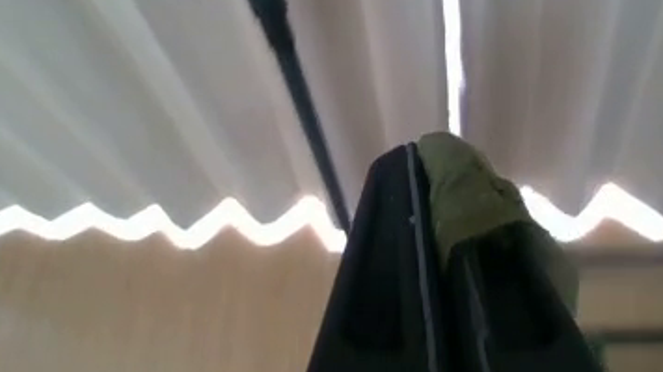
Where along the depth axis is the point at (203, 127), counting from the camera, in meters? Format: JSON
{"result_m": 1.032}
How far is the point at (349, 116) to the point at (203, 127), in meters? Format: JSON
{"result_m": 0.240}
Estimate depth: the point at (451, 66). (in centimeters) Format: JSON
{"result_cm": 85.7}
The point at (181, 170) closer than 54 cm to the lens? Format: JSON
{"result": false}
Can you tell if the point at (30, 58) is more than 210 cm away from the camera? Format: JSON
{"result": false}
